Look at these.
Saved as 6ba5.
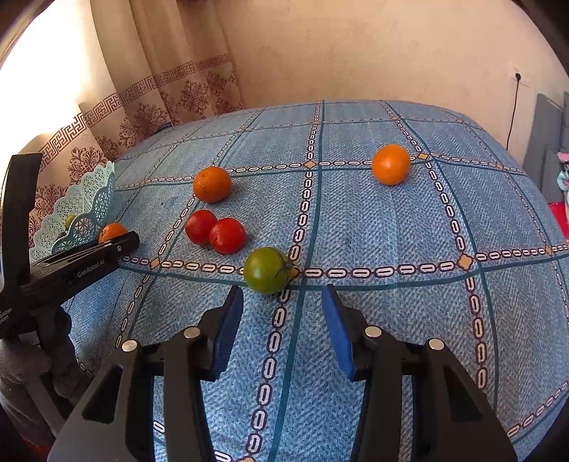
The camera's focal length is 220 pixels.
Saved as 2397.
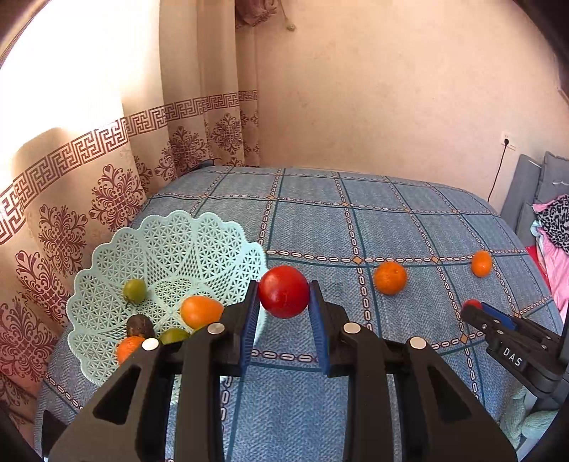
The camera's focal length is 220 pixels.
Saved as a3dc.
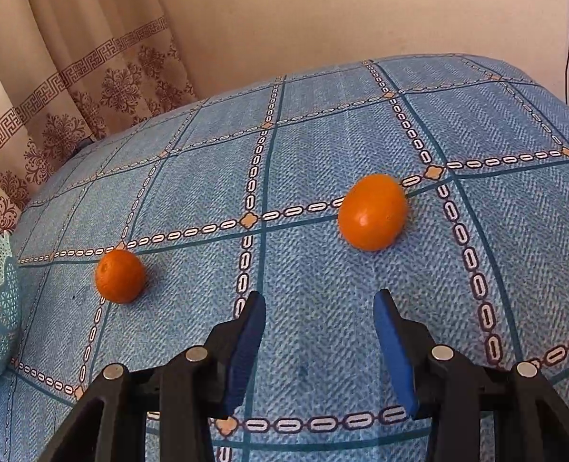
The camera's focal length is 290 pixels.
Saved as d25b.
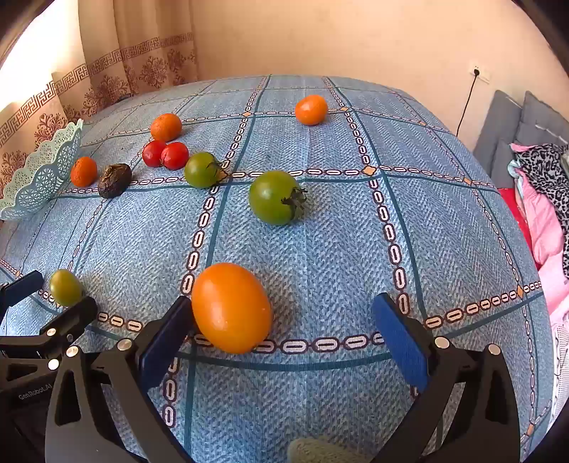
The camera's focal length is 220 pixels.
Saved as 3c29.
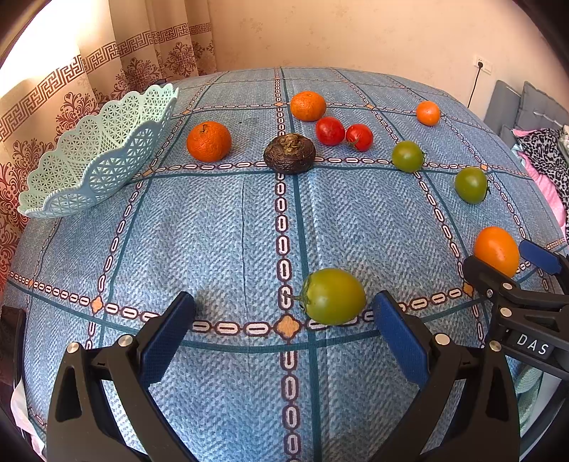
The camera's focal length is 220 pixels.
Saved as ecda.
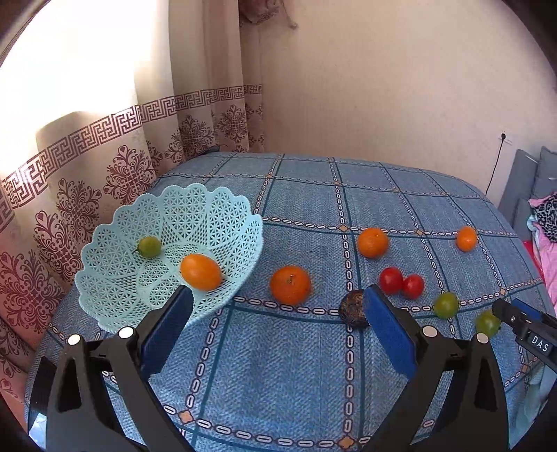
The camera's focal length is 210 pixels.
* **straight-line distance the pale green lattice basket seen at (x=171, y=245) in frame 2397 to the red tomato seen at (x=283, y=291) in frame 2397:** 0.198 metres
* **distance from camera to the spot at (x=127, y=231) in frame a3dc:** 0.239 metres
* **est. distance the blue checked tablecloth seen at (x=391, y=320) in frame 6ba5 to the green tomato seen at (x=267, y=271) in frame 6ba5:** 0.079 metres
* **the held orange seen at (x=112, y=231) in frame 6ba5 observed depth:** 0.174 metres
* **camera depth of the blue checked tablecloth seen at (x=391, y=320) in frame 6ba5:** 0.109 metres
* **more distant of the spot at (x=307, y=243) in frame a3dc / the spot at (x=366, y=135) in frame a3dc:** The spot at (x=366, y=135) in frame a3dc
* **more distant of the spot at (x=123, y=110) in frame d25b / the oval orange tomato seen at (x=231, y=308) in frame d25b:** The spot at (x=123, y=110) in frame d25b
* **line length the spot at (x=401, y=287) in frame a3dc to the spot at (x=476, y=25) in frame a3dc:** 1.056 metres
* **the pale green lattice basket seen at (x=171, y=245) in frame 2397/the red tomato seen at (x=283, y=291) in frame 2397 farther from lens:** The pale green lattice basket
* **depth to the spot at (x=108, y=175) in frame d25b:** 0.156 metres
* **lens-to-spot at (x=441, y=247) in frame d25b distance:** 0.121 metres
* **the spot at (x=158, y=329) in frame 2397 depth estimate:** 0.183 metres
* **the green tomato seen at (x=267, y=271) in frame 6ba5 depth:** 0.125 metres
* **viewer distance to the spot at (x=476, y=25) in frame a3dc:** 0.646 metres
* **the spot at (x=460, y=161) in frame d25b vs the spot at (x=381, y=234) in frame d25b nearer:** The spot at (x=381, y=234) in frame d25b
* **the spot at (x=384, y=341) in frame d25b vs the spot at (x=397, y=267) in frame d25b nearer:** The spot at (x=384, y=341) in frame d25b
